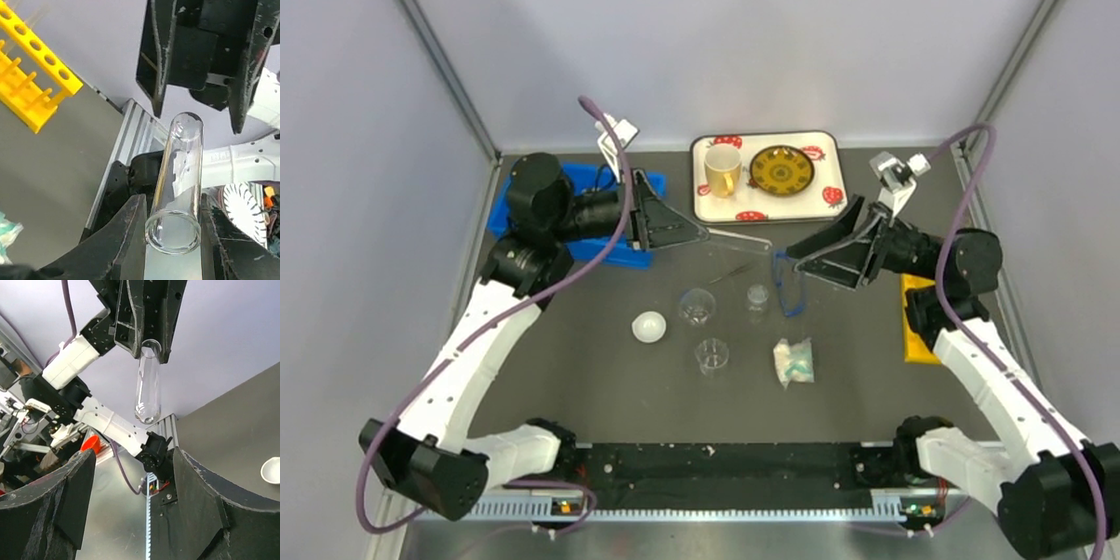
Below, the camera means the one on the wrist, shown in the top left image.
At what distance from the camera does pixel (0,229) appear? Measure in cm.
48.9

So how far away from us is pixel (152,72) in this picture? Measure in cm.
29.4

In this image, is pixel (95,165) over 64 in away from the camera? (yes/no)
no

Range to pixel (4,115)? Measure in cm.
62.4

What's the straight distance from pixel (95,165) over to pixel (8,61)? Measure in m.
0.243

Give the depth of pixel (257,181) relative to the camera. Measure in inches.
22.7

